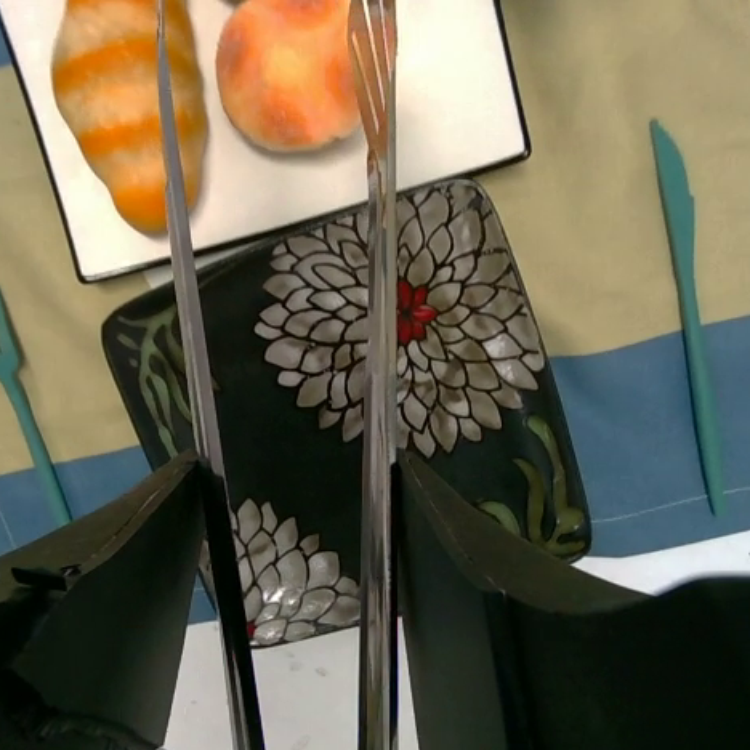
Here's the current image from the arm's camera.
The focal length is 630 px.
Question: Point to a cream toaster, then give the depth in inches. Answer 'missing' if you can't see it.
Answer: missing

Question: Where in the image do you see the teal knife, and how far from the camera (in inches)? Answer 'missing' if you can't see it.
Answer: (686, 306), 11 in

